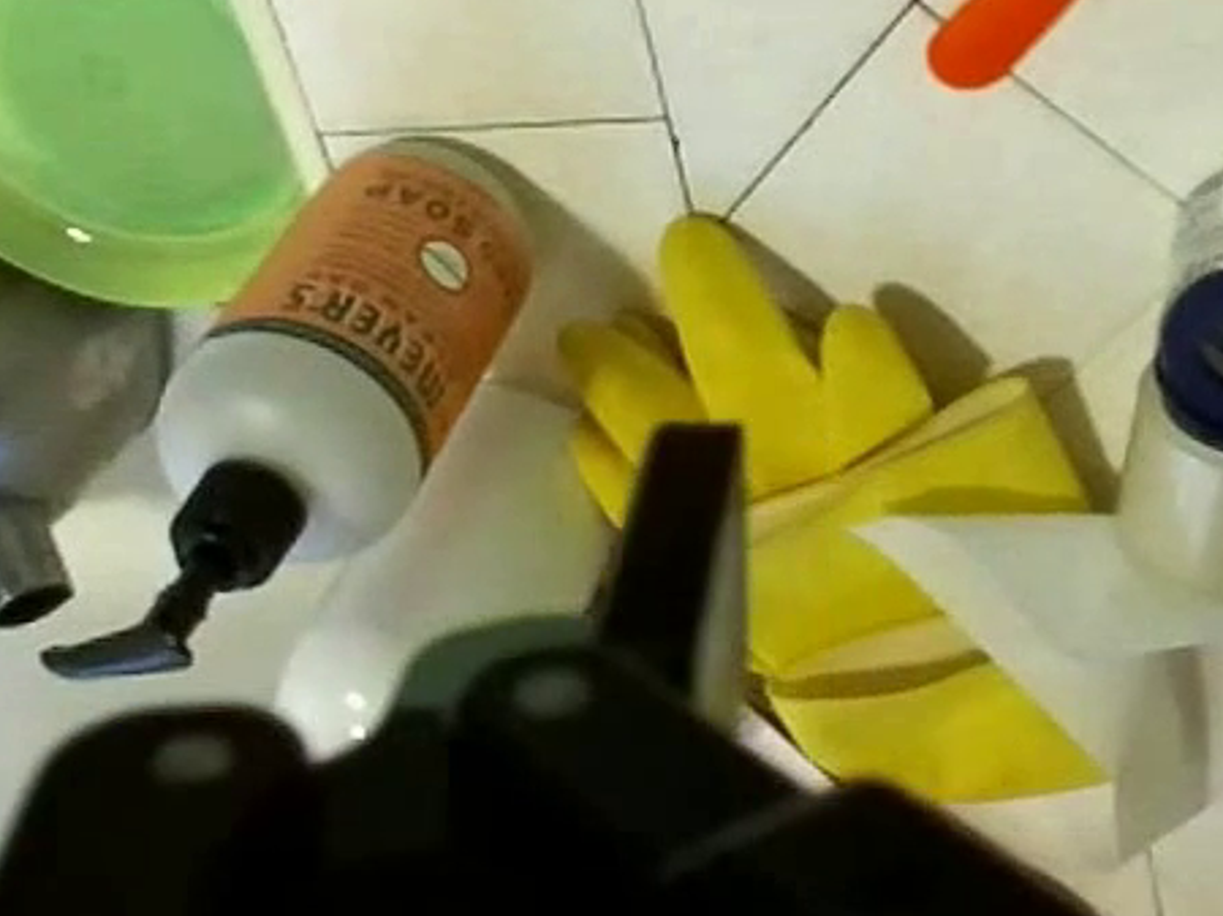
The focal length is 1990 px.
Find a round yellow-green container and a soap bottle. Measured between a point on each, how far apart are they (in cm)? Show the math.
Round yellow-green container: pixel (31, 39), depth ~ 72.8 cm
Soap bottle: pixel (322, 387), depth ~ 48.7 cm
Difference in the image plane ~ 21.1 cm
Depth difference = 72.8 - 48.7 = 24.1 cm
Total distance = sqrt(difference in the image plane**2 + depth difference**2) = sqrt(21.1**2 + 24.1**2) = 32.0 cm
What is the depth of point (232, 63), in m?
0.71
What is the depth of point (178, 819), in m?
0.10
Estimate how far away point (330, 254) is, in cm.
51.8
